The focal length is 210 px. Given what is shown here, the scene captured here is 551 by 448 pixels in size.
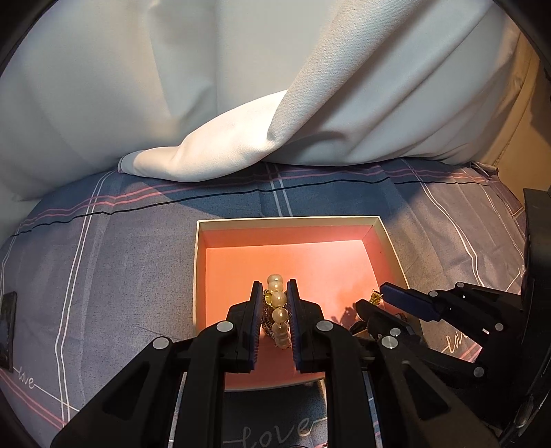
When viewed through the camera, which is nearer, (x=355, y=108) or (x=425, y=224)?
(x=355, y=108)

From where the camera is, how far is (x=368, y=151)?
9.46 inches

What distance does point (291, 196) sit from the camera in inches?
11.41

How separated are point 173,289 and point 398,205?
1.092 ft

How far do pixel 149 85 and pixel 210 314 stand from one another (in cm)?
28.5

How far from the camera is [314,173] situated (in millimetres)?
318

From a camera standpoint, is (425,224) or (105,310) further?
(425,224)

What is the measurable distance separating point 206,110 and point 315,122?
0.576 ft

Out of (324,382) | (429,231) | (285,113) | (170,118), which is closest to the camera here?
(285,113)

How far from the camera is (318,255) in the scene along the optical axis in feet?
0.790

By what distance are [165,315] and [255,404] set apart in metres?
0.121

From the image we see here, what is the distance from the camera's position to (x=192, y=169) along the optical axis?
20.2 cm

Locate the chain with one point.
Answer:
(267, 315)

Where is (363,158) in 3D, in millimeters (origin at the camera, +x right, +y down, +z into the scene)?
(117, -97, 251)

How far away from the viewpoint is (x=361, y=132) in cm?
19.9

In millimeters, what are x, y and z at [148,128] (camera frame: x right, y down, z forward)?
(-186, -152, 243)

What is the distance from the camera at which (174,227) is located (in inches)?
9.53

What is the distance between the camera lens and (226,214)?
26.1 cm
